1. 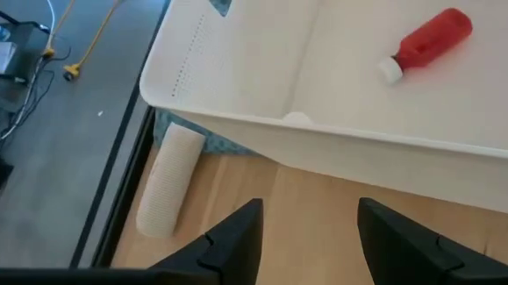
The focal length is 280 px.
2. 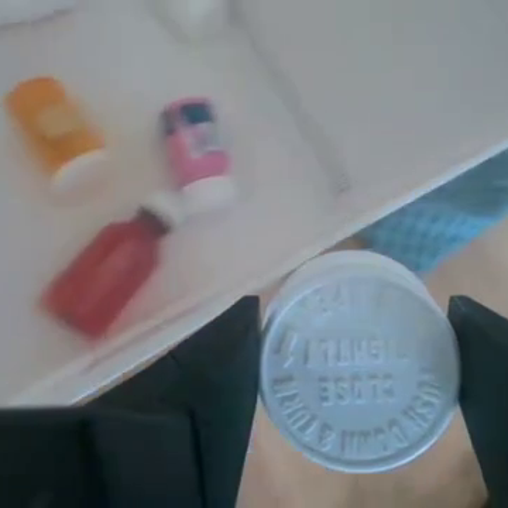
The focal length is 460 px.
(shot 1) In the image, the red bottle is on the right.
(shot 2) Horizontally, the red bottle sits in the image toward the left.
